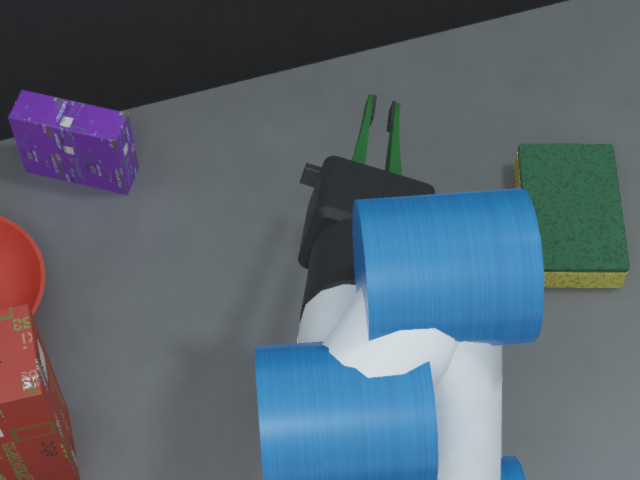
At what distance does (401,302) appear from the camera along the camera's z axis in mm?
628

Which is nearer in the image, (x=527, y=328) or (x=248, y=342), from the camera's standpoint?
(x=527, y=328)

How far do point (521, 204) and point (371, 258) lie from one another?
0.261 feet

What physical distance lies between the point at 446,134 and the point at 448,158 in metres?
0.024

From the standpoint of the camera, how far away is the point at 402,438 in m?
0.630

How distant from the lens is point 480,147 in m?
1.059

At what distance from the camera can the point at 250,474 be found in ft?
2.987

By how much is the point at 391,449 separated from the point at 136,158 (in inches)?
18.47

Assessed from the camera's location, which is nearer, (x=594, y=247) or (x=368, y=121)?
(x=368, y=121)

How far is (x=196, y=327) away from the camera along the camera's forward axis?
97.2 cm

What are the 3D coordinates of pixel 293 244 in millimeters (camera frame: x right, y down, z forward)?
(-20, 3, 1010)

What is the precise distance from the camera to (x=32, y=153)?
101.9 centimetres

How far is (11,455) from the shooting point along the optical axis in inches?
32.69

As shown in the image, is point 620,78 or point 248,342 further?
point 620,78

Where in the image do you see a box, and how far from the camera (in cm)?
(74, 142), 99.0 cm

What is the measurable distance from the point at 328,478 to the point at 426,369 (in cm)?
7.0

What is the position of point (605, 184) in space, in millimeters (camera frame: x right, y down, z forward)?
(216, -42, 1004)

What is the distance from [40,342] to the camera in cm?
83.1
